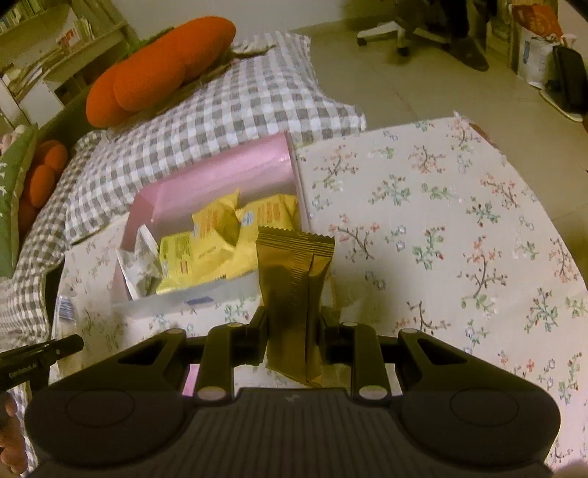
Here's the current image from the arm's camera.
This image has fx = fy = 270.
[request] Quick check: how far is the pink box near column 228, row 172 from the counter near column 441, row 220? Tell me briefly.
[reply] Estimated: 287 millimeters.
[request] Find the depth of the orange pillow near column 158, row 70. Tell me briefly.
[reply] 354 millimeters from the camera.
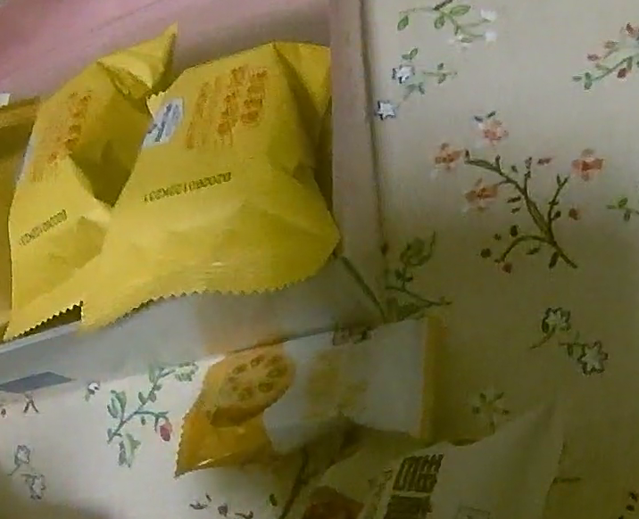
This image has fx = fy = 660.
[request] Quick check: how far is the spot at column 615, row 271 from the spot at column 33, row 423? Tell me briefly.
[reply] Estimated: 212 millimeters.
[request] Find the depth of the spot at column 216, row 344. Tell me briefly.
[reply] 198 millimeters from the camera.
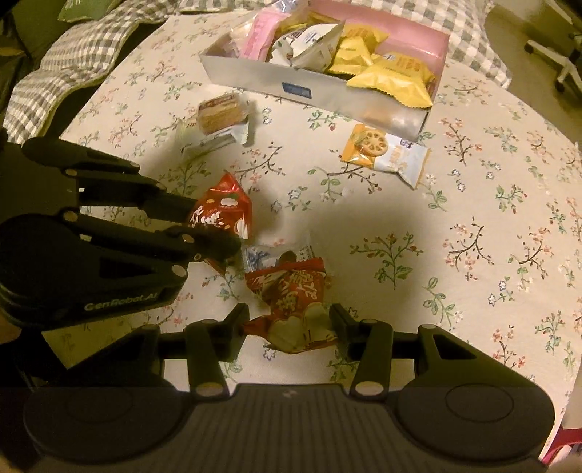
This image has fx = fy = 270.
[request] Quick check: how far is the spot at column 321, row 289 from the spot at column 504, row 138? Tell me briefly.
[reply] Estimated: 293 millimeters.
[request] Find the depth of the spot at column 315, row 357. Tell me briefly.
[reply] 182 millimeters from the camera.
